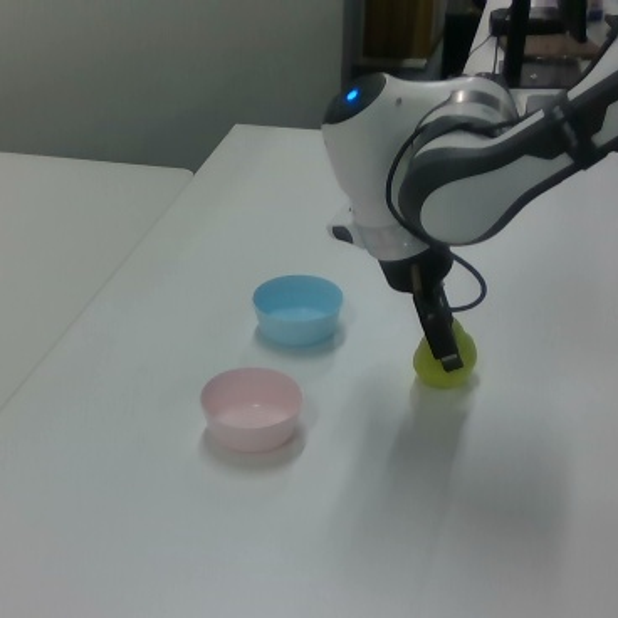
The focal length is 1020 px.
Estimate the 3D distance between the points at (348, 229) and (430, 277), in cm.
10.2
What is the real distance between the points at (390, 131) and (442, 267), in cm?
18.2
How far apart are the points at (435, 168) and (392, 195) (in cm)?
11.7
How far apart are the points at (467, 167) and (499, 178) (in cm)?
2.9
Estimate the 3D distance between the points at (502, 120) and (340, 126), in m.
0.15
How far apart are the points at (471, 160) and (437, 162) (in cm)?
2.9
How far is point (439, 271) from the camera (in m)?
1.09
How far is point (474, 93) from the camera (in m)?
0.96
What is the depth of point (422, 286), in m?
1.10
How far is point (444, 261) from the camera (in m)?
1.09
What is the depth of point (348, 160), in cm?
99.8
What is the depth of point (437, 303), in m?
1.11
